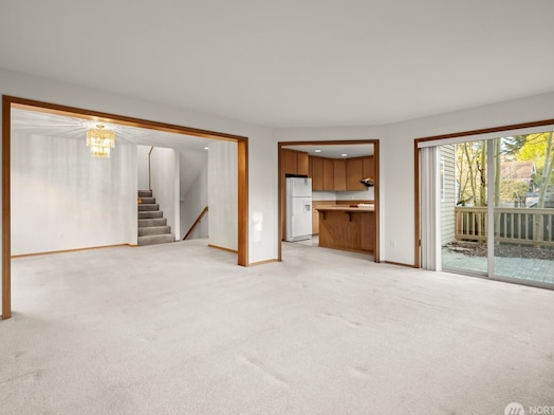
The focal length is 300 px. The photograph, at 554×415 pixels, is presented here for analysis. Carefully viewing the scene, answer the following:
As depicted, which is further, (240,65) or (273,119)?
(273,119)

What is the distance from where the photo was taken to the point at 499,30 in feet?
7.73

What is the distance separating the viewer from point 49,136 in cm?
627

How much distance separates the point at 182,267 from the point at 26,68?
339 centimetres

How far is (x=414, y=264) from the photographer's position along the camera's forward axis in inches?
203

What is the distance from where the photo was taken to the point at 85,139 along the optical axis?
21.8 ft

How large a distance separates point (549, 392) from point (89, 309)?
12.5 feet

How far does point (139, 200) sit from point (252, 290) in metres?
6.31

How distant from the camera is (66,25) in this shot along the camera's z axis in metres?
2.13

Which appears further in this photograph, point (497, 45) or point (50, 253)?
point (50, 253)

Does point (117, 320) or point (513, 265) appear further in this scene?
point (513, 265)

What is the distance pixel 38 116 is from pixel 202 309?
427 cm

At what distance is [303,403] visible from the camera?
175 centimetres

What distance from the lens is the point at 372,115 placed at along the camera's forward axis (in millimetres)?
4857

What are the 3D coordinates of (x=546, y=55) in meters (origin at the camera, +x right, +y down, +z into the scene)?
(2.42, -1.38, 2.82)

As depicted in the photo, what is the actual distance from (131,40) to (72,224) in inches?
229

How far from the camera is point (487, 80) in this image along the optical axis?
3.40 m

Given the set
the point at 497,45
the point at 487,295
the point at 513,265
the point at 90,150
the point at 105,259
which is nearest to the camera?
the point at 497,45

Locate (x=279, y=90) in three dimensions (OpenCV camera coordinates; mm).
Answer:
(24, -1408, 3583)

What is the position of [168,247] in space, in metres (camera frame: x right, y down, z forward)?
(-2.60, 0.95, 7.07)

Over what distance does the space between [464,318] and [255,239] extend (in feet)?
10.7

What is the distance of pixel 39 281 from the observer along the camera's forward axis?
13.7 ft

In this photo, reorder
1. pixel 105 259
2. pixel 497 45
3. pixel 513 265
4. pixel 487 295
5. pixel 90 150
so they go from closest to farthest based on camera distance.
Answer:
pixel 497 45, pixel 487 295, pixel 513 265, pixel 105 259, pixel 90 150
